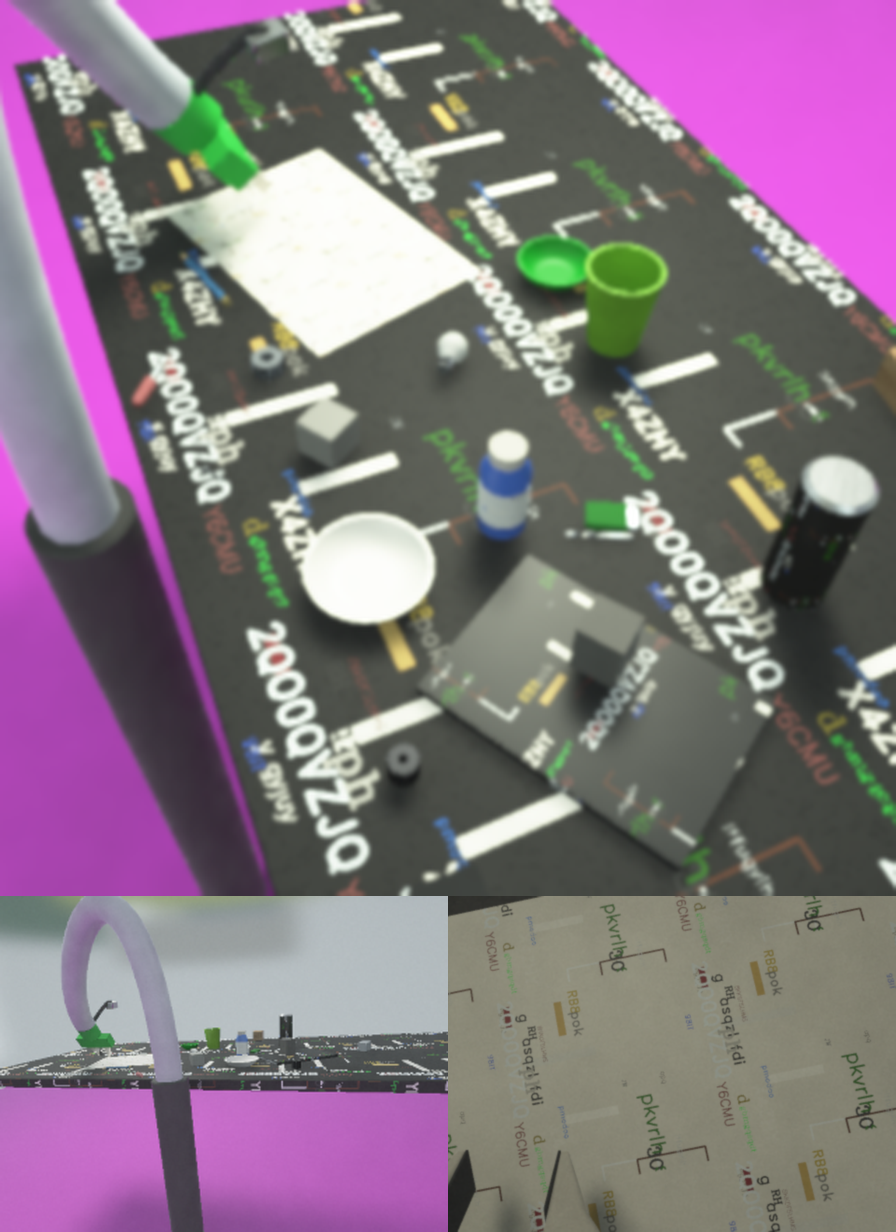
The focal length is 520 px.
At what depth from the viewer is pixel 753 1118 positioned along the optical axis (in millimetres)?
196

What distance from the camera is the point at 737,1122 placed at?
0.20 m

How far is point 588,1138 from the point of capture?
0.20 meters

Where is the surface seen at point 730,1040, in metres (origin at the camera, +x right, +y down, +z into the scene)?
(0.022, -0.009, 0.201)

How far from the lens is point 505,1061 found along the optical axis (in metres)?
0.20

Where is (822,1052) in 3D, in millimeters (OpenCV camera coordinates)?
(56, -4, 200)

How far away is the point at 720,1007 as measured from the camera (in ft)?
0.67

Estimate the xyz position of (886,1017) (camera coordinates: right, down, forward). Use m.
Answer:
(0.081, -0.018, 0.202)

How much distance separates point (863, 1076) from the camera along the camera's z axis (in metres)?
0.20

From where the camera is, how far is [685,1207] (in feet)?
0.63

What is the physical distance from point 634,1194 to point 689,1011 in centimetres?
7.2

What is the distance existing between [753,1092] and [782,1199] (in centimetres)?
4.0

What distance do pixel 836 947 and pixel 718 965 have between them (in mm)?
46

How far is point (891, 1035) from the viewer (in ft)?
0.66

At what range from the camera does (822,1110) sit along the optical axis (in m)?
0.20
